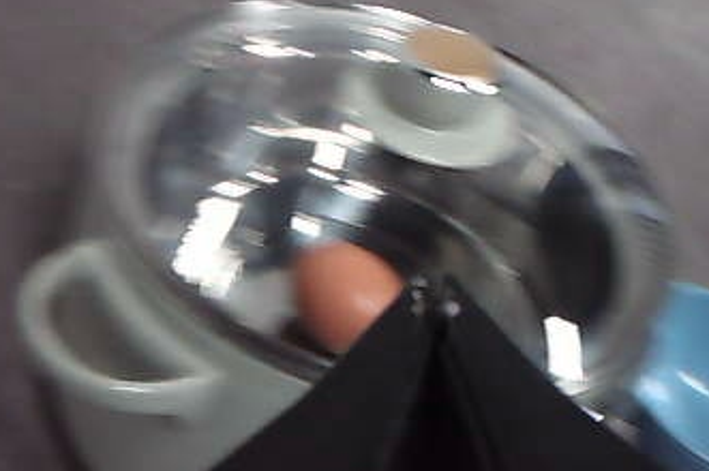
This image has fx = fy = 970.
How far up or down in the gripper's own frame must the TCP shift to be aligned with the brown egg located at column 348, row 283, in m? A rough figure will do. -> Move 0.14 m down.
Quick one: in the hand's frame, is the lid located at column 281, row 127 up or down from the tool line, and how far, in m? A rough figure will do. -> You'd move 0.09 m down.
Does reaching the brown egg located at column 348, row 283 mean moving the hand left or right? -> Left for the brown egg located at column 348, row 283.
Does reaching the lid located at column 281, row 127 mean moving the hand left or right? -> Left for the lid located at column 281, row 127.
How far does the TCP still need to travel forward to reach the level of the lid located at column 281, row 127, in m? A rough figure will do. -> 0.31 m along the approach axis.
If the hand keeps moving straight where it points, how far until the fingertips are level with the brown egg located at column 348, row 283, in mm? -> About 239 mm.
